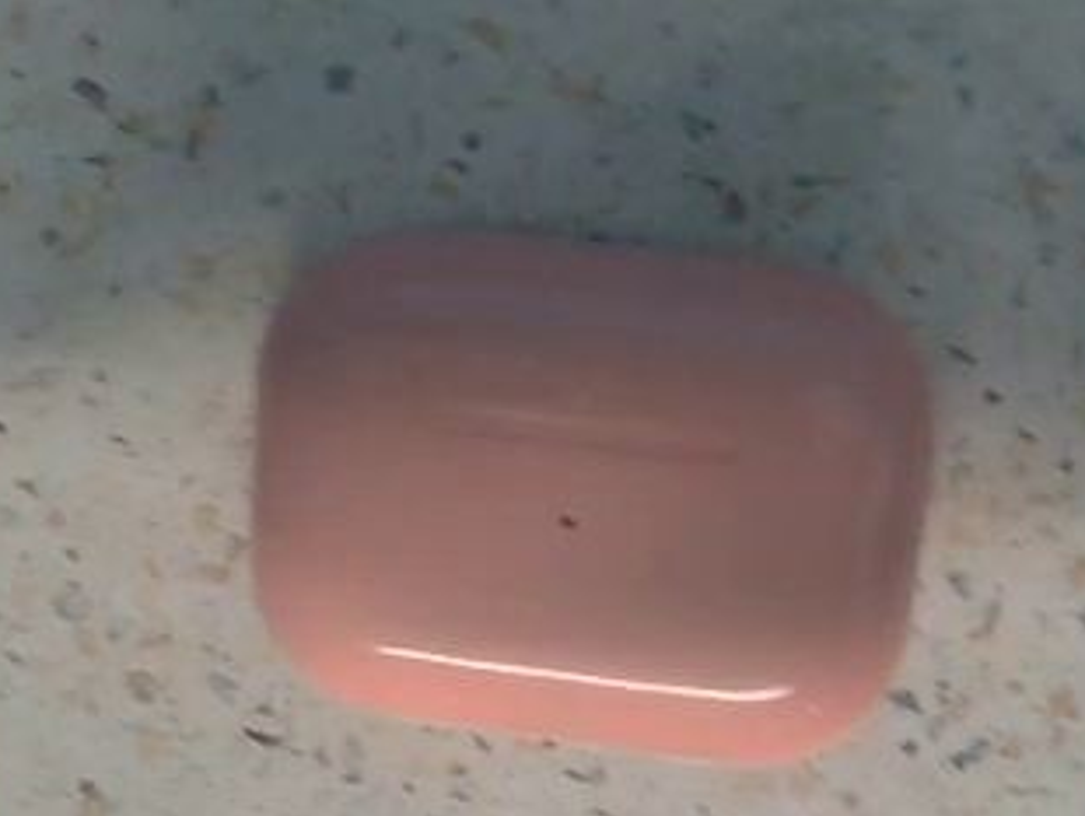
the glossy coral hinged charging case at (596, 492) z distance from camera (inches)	4.5
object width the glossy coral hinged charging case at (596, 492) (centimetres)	5.7
